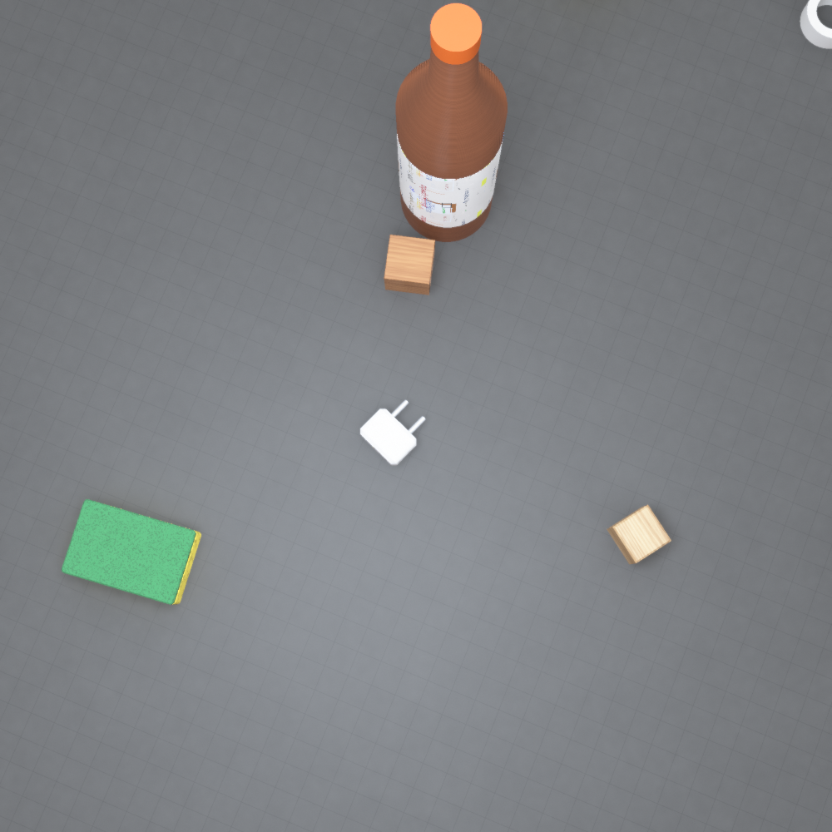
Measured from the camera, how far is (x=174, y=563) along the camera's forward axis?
0.920 metres

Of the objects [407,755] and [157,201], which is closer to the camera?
[407,755]

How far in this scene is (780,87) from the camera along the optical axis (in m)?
1.004

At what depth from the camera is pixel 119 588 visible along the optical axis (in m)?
0.917

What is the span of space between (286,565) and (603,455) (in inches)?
10.57

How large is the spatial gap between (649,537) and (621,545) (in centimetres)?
2.3

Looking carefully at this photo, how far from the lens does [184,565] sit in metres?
0.920

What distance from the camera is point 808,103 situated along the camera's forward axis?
1002 millimetres

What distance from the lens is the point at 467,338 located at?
3.195ft

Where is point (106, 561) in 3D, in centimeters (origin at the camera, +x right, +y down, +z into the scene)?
(-23.9, 11.2, 92.0)

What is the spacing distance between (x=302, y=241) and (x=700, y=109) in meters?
0.353

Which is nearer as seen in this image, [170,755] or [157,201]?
[170,755]

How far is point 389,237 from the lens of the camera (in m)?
0.950

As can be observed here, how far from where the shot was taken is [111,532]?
3.030ft

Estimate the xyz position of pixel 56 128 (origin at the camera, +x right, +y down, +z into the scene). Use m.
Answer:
(-0.303, -0.242, 1.003)

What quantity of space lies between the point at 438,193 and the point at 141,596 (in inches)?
14.97
